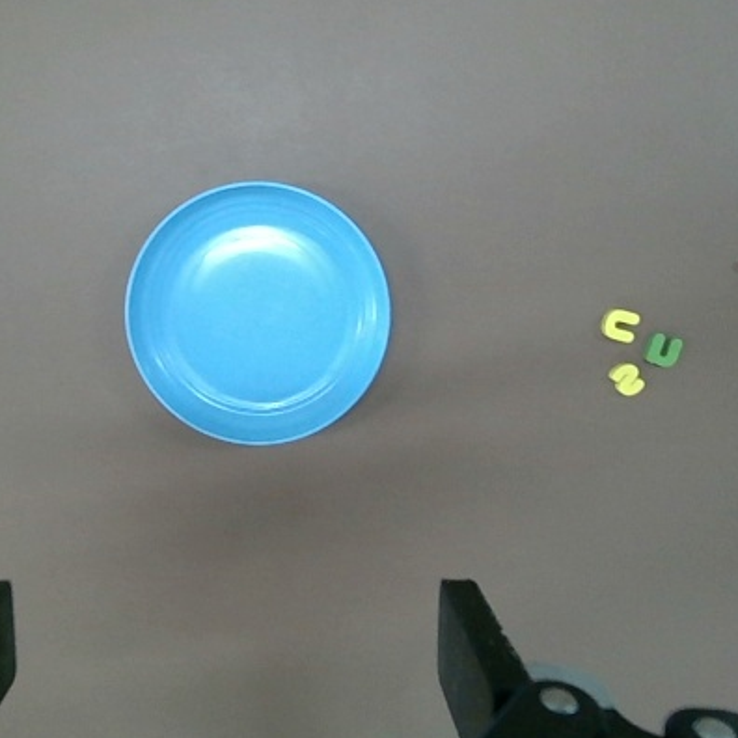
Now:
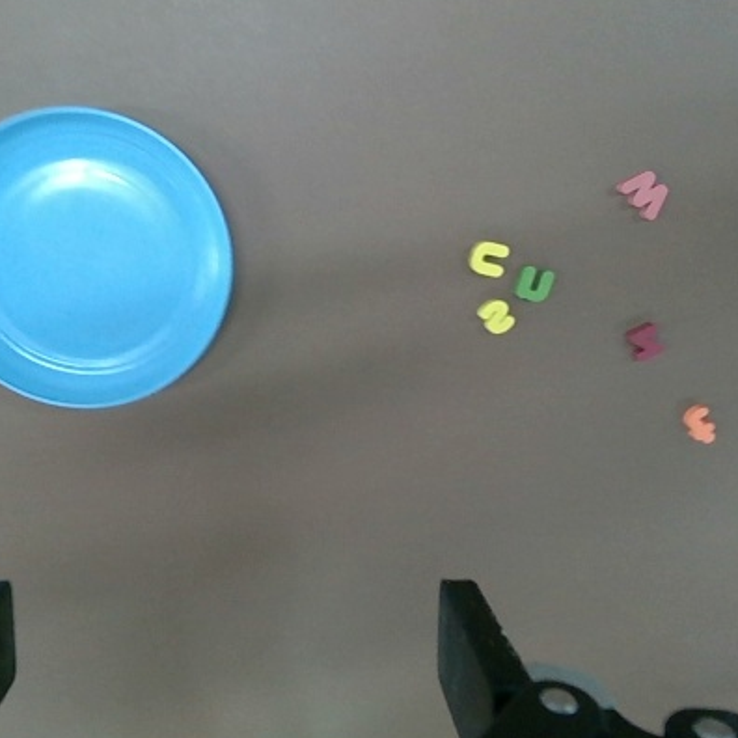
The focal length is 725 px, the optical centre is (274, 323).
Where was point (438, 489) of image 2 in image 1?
[569, 543]
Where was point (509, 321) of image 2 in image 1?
[639, 384]
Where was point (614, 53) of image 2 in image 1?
[737, 144]
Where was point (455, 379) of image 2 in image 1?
[587, 437]
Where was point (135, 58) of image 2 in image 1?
[313, 144]
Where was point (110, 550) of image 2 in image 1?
[258, 583]
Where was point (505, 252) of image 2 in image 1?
[636, 320]
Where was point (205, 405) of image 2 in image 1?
[354, 449]
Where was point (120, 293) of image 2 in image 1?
[286, 344]
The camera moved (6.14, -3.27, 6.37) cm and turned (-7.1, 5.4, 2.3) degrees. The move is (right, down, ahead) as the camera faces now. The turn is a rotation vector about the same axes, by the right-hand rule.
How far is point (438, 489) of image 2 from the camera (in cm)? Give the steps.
Same point in image 1: (569, 543)
Lens distortion: small
With the camera's turn undone = (569, 543) rotated by (7.1, -5.4, -2.3) degrees = (491, 433)
Shift in y = 433 - 489 = -56 px
Pixels from centre = 433 - 323 = 110 px
Depth = (focal length × move down - pixels from centre × move ahead) / shift = (725 × (-3.27) - 110 × 6.37) / (-56) = (-2370.75 - 700.7) / (-56) = -3071.45 / (-56) = 54.8 cm
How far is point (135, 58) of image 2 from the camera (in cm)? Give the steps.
Same point in image 1: (313, 144)
Lens distortion: small
With the camera's turn undone = (313, 144) rotated by (7.1, -5.4, -2.3) degrees = (235, 45)
Shift in x = 235 - 135 = 100 px
Pixels from centre = 235 - 274 = -39 px
Depth = (focal length × move right - pixels from centre × move ahead) / shift = (725 × 6.14 - (-39) × 6.37) / 100 = (4451.5 - (-248.43)) / 100 = 4699.93 / 100 = 47.0 cm
